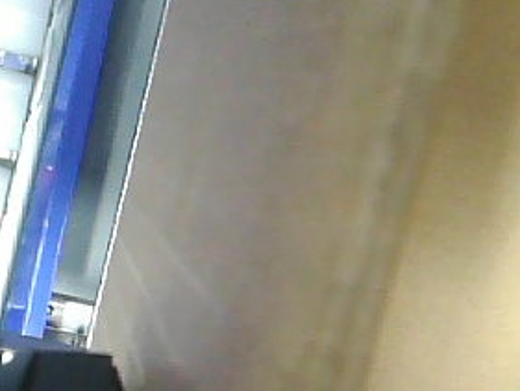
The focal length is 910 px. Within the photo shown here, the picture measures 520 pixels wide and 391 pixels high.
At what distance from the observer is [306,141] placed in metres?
0.072

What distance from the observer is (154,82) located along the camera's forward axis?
17.1cm

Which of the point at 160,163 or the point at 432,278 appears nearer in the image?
the point at 160,163

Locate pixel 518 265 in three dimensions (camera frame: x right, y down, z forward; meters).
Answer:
(0.094, 0.026, 0.348)

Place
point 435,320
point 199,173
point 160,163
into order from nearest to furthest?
point 199,173 < point 160,163 < point 435,320

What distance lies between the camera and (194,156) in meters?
0.113

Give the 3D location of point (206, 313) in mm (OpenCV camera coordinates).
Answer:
(-5, 12, 88)

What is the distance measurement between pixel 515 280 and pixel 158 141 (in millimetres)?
229

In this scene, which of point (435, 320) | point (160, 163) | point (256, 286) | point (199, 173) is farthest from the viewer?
point (435, 320)

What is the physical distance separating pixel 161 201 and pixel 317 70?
60 mm

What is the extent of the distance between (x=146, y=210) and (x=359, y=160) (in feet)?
0.271

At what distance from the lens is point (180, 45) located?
147 millimetres

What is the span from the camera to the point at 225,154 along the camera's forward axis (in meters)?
0.097

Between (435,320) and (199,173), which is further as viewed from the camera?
(435,320)

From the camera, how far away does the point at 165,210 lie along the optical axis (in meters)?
0.124

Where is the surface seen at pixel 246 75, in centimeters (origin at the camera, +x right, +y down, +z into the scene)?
(-0.1, -1.3, 9.6)

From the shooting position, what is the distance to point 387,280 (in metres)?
0.065

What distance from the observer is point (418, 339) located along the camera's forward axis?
34.2 centimetres

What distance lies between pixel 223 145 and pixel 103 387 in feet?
0.113

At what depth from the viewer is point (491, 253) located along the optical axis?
346 mm

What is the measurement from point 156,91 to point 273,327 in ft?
0.325

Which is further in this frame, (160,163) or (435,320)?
(435,320)
